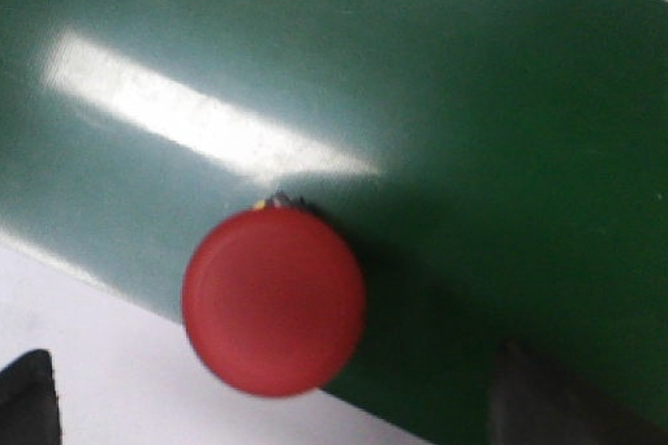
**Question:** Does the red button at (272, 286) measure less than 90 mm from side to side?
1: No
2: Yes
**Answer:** 2: Yes

